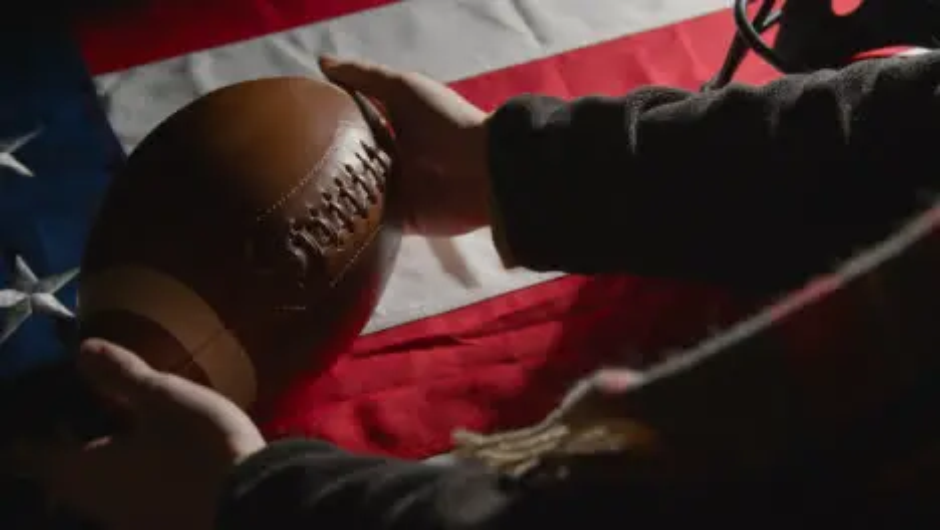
What would you say the width of the brown leather football is?
1) 21.6 inches
2) 7.7 inches
3) 36.2 inches
4) 12.9 inches
2
What is the depth value of the brown leather football?
1) 43.5 inches
2) 79.6 inches
1
